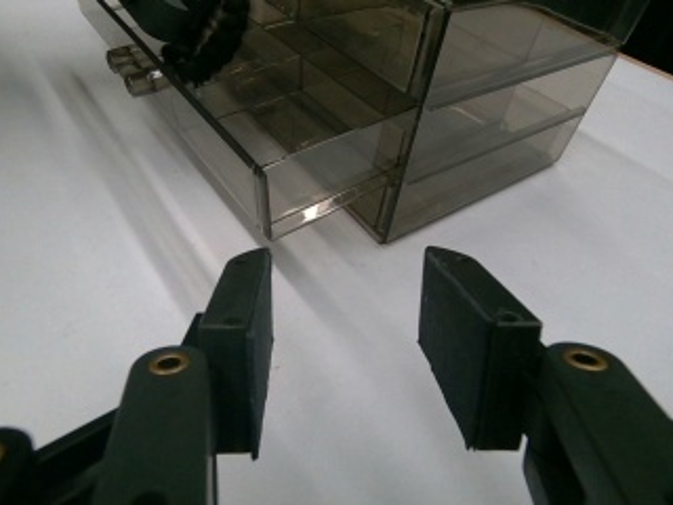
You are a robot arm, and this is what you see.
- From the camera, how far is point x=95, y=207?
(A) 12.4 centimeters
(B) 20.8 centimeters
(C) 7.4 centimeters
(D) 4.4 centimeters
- B
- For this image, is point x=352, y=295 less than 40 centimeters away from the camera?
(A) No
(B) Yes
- B
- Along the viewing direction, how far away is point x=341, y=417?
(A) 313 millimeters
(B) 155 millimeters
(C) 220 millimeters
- B
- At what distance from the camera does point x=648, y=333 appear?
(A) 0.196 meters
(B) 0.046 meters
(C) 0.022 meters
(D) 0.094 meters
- A
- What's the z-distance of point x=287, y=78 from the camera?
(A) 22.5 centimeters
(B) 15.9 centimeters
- A
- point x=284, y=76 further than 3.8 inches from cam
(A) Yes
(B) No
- A
